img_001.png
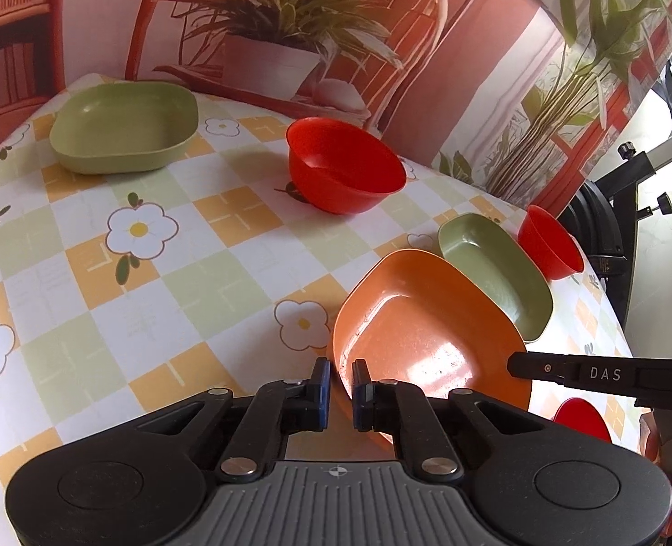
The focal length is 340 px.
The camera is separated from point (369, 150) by 33.6cm.
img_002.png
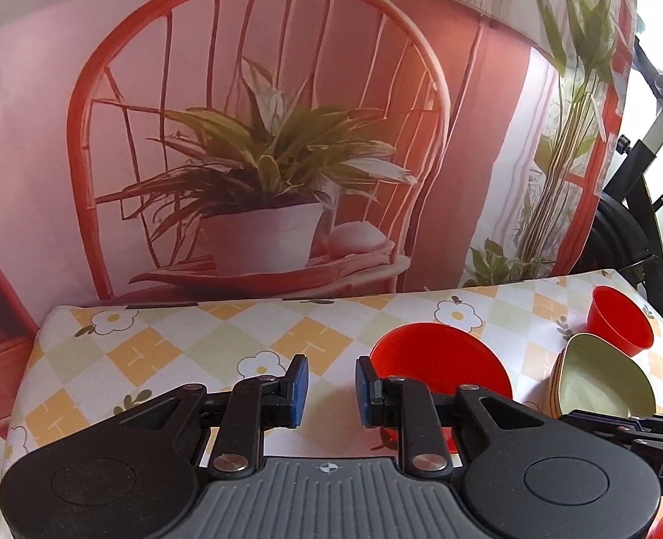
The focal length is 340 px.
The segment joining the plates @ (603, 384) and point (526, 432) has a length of 33.5cm.
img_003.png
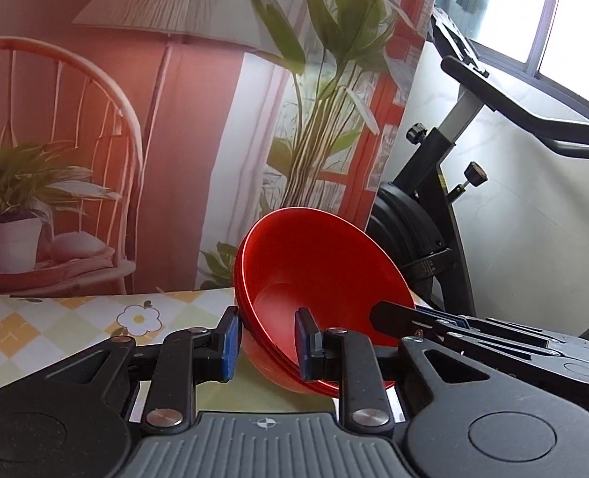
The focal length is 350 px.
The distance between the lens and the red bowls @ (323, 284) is 22.3cm.
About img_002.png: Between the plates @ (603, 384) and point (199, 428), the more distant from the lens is the plates @ (603, 384).
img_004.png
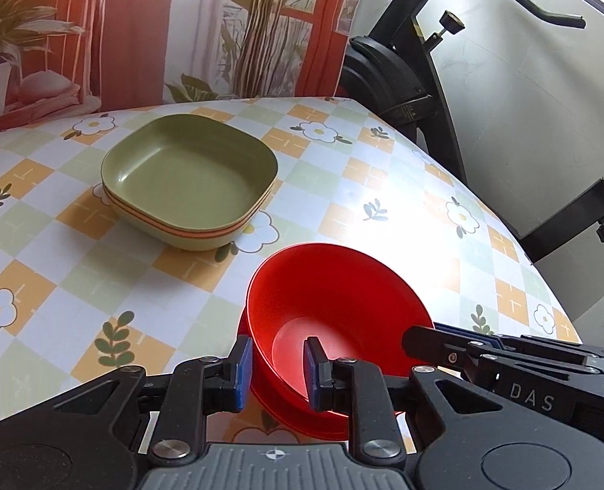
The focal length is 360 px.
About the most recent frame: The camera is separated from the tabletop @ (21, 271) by 22.6cm.
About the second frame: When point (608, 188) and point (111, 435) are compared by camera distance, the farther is point (608, 188).
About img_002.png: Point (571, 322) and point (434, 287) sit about 24.3cm from each other.
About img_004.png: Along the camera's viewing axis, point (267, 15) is 55.5cm out.
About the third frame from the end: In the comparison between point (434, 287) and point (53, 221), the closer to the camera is point (53, 221).
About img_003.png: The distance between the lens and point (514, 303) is 89.7cm.
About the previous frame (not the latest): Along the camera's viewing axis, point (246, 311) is 14.6cm out.
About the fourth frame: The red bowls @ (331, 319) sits 21.5cm from the camera.
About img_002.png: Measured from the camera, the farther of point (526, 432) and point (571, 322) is point (571, 322).
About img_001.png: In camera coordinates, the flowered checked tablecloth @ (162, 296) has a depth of 20.2cm.
